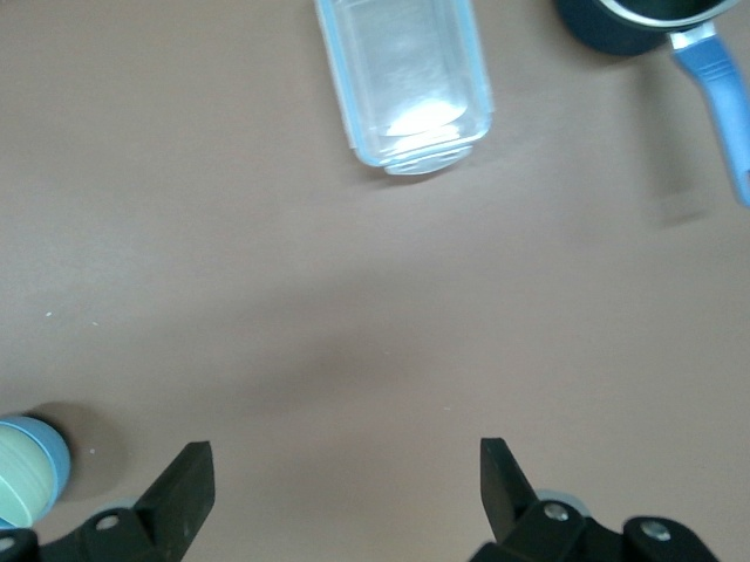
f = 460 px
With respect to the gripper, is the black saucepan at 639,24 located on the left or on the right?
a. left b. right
b
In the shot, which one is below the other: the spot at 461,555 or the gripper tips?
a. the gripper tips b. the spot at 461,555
b
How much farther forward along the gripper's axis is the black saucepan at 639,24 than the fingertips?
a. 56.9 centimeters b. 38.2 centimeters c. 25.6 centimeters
c
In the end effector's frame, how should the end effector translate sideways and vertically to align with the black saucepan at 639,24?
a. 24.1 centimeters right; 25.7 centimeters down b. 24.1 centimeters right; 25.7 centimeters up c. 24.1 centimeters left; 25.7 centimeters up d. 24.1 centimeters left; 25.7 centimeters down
b
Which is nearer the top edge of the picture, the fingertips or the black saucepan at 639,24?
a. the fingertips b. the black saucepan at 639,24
b
